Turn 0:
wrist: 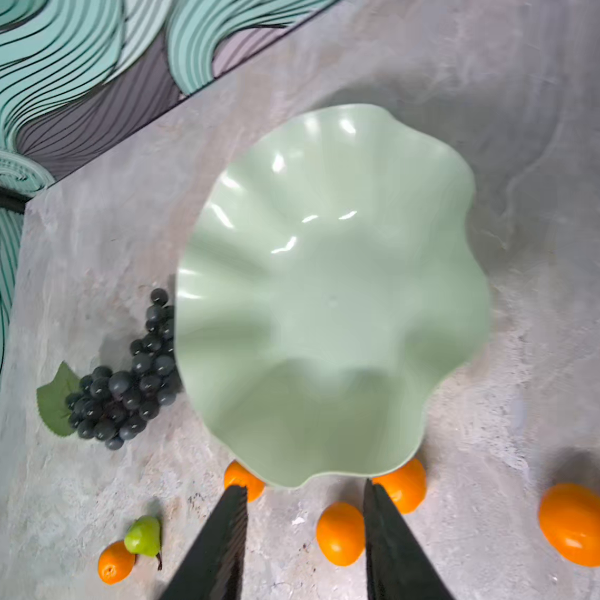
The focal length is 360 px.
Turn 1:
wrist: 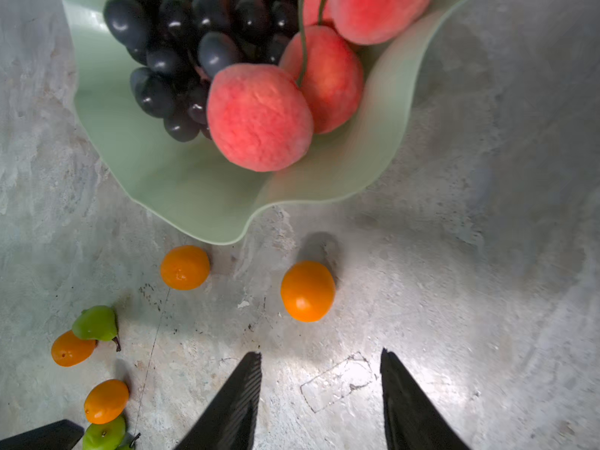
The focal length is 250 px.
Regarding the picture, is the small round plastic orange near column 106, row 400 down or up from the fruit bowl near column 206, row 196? Down
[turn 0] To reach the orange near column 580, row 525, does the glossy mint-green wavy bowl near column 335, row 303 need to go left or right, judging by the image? Right
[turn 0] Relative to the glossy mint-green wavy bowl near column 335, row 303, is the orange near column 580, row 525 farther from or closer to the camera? Closer
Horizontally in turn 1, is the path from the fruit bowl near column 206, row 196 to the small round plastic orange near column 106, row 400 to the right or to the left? Left
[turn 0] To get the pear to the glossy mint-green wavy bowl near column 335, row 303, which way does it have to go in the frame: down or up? Up
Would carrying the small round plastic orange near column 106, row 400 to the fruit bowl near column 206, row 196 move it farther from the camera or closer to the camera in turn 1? Closer
